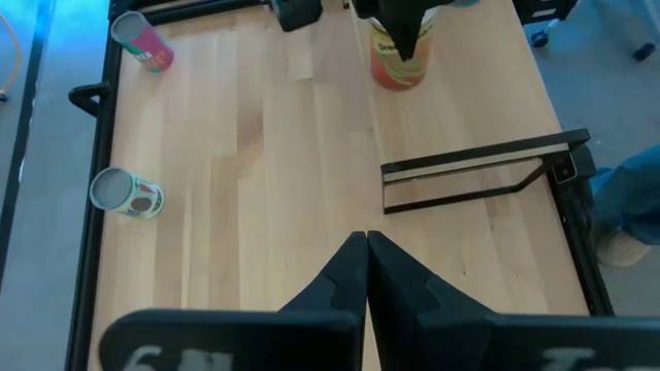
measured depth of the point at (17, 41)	2.04 meters
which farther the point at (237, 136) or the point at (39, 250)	the point at (39, 250)
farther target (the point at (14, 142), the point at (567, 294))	the point at (14, 142)
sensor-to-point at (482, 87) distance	0.38 meters
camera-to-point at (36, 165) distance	1.72 meters
